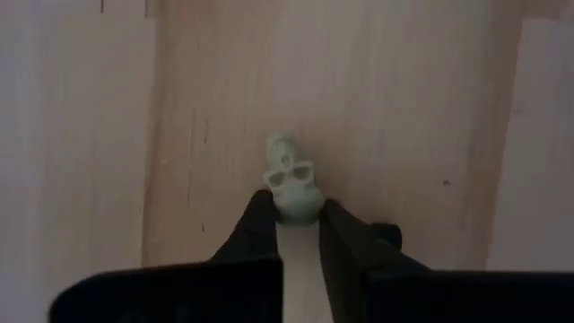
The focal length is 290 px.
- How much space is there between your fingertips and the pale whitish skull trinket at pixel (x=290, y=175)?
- 23 mm
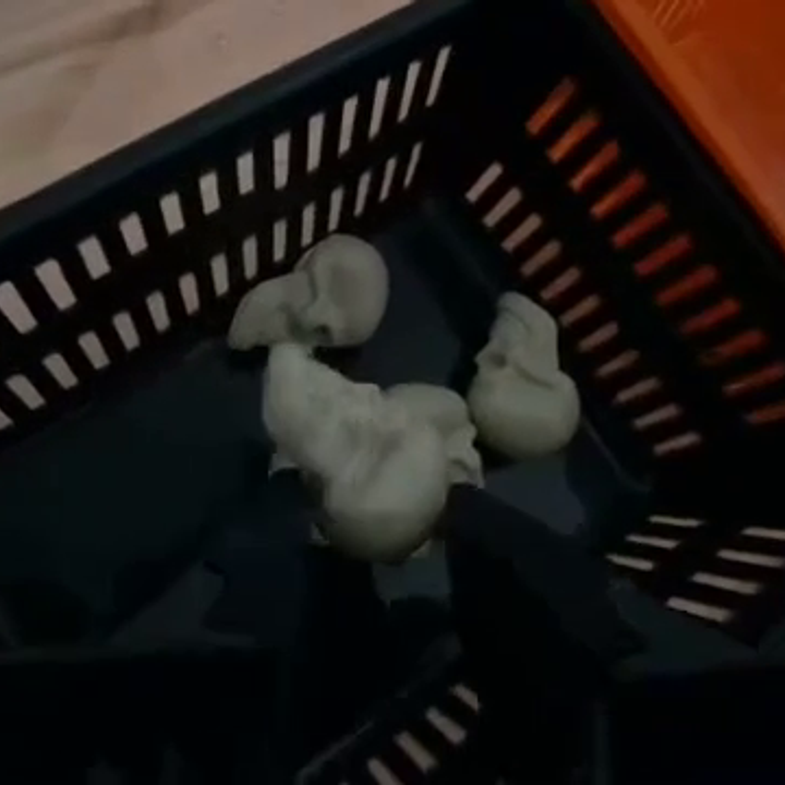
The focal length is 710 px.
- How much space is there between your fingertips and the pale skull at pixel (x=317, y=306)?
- 48 mm
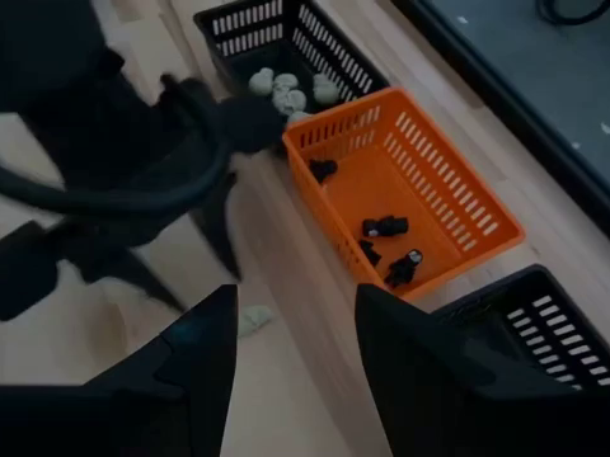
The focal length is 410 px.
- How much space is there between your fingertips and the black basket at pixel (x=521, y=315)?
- 254 mm
